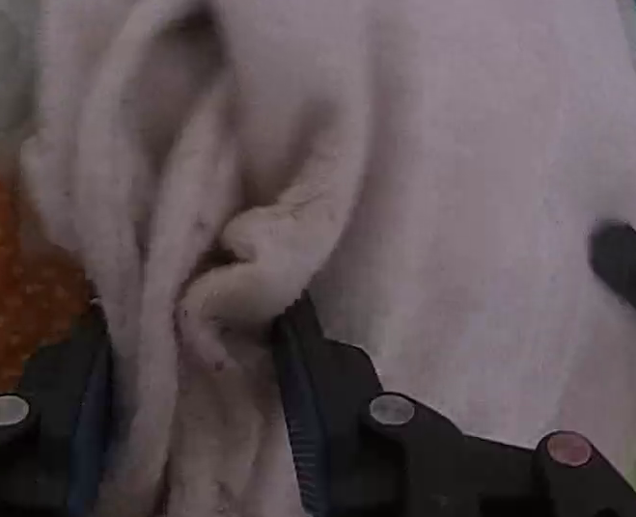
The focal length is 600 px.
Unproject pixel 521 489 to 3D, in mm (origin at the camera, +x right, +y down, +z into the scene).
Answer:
(31, 35, 80)

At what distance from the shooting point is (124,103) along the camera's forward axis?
0.373 ft

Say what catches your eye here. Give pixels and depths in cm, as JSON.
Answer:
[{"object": "pale pink fleece garment", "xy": [353, 37], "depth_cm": 13.6}]

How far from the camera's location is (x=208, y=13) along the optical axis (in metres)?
0.12

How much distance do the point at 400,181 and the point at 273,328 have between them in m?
0.05

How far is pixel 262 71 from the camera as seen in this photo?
12.2cm

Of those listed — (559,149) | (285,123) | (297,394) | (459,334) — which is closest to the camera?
(297,394)

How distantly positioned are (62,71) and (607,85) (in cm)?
18.0

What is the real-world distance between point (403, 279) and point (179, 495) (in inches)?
2.71

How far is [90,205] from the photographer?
11.0 cm

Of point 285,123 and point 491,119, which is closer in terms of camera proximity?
point 285,123

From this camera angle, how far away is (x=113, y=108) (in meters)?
0.11

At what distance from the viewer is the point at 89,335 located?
10.4cm

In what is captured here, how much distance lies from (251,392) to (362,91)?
7.1cm

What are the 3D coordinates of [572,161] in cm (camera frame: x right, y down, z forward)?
(8.3, -2.7, 17.7)

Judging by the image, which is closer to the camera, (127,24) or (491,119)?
(127,24)

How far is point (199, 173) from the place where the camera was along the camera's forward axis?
11.5 centimetres

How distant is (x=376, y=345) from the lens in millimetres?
133
